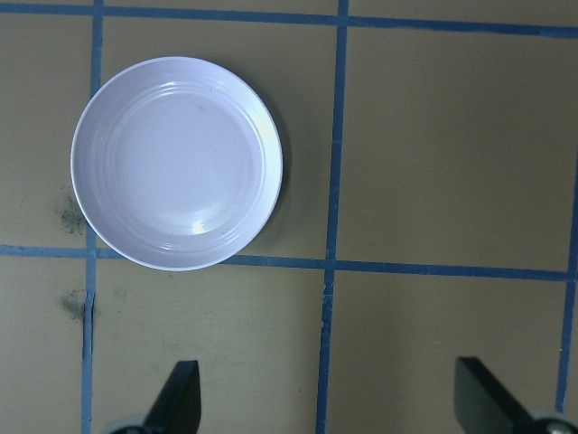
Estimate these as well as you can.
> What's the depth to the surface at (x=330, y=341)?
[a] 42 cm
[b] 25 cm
[a] 42 cm
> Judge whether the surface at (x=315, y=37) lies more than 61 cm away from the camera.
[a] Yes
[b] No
[b] No
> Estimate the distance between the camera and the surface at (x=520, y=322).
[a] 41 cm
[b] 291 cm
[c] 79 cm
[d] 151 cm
[a] 41 cm
